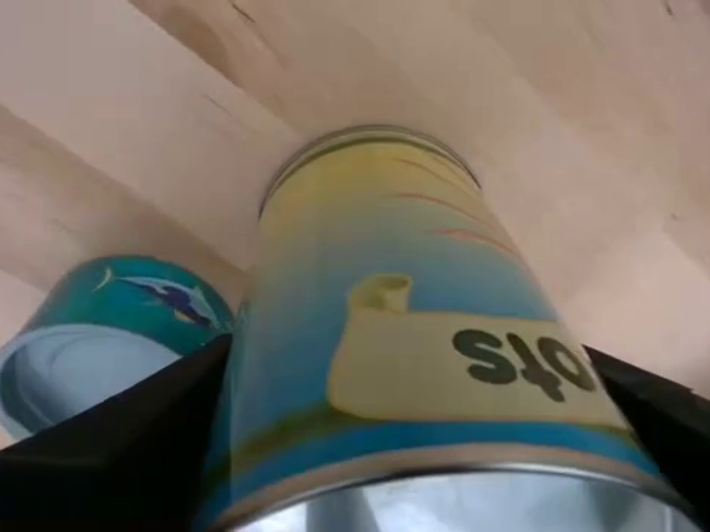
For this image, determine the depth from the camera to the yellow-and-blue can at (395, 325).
6.5 cm
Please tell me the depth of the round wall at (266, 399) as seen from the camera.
6.3 cm
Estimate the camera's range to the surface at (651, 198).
13.4 cm
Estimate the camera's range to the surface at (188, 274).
14.1 cm
